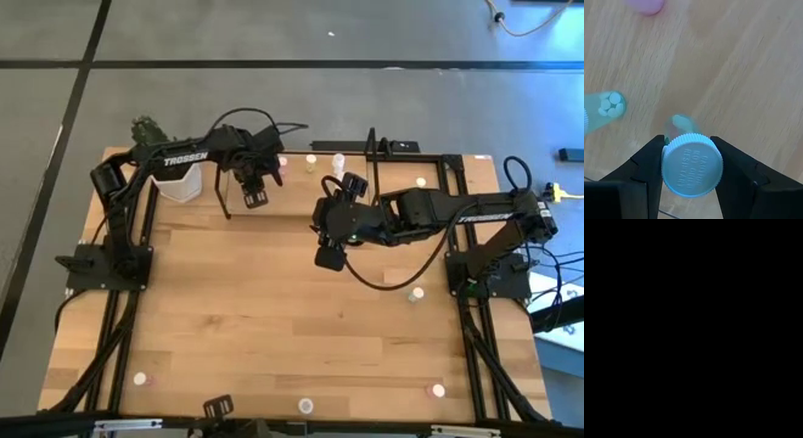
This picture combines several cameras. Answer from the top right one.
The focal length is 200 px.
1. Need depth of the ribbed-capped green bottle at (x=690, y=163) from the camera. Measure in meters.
0.082 meters
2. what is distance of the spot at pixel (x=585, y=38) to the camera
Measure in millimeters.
139 millimeters
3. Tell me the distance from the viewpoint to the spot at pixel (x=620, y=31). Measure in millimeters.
138 millimeters
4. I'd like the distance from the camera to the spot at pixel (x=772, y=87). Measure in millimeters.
139 millimeters
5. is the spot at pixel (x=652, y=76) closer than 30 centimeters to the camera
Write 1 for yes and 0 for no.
1
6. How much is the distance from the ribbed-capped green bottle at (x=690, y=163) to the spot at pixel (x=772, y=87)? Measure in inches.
3.4 inches
